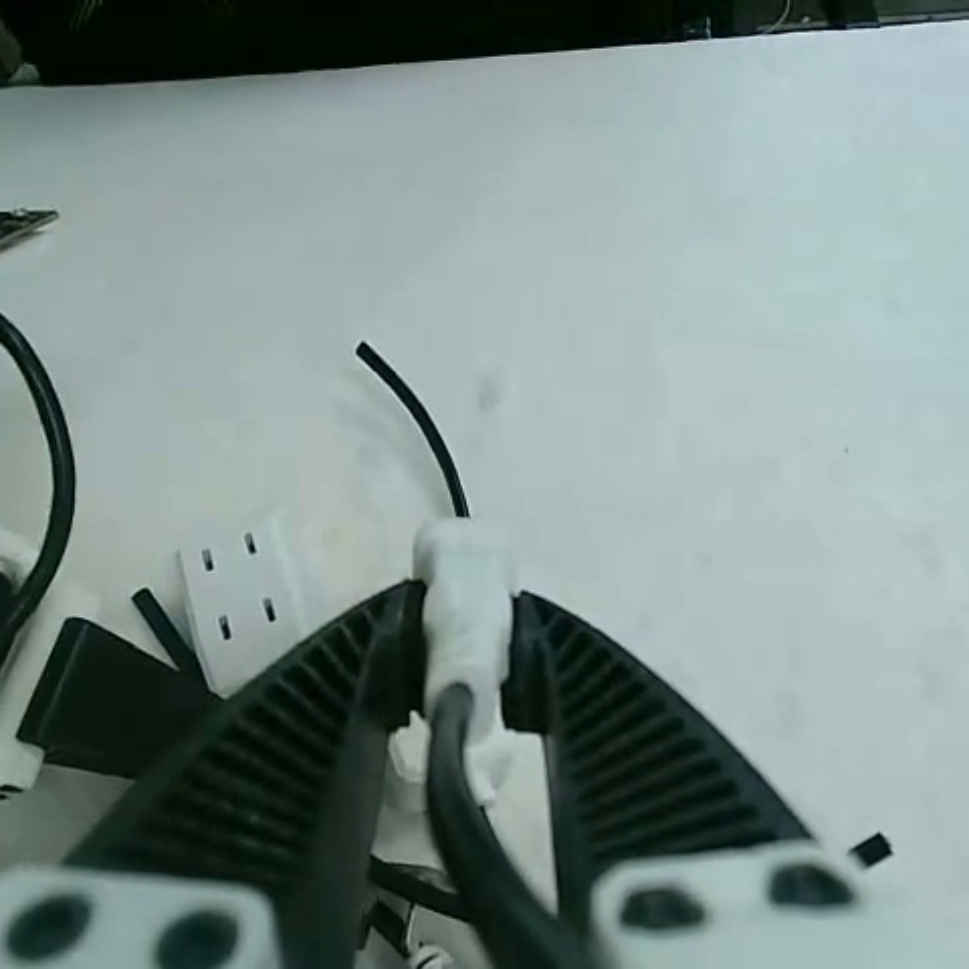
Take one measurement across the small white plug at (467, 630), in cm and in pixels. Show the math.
Actual size: about 1.1 cm
Edge pixels: (427, 634), (512, 627)
Apparent size = sqrt((512 - 427)^2 + (634 - 627)^2) = 85 px
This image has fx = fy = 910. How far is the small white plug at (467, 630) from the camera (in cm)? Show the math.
Distance from the camera = focal length * actual size / apparent size = 910 * 1.1 / 85 = 11.8 cm
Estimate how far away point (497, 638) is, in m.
0.122
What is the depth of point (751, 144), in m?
0.345
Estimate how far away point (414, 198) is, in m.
0.358
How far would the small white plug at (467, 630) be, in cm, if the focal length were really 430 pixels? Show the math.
Distance from the camera = focal length * actual size / apparent size = 430 * 1.1 / 85 = 5.6 cm
